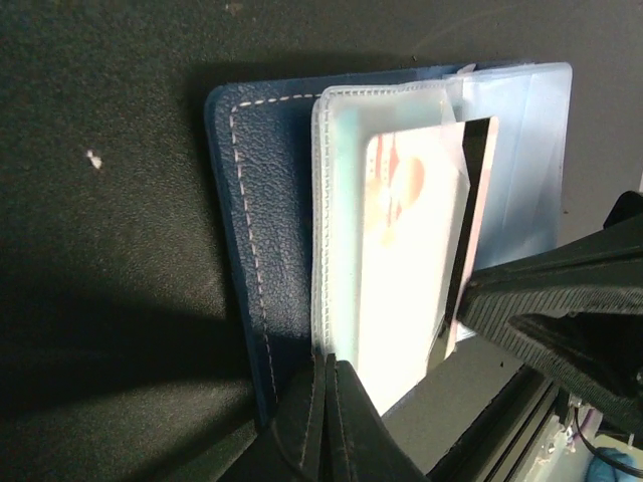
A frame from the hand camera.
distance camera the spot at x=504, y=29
The range from the camera to the spot at x=504, y=29 is 5.9 in.
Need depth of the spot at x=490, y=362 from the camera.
The camera depth at the spot at x=490, y=362 is 8.1 in.
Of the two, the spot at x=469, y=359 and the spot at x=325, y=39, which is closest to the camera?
Of the spot at x=469, y=359 and the spot at x=325, y=39, the lower depth value goes to the spot at x=325, y=39.
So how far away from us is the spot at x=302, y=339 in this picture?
The picture puts the spot at x=302, y=339 at a depth of 3.6 in.
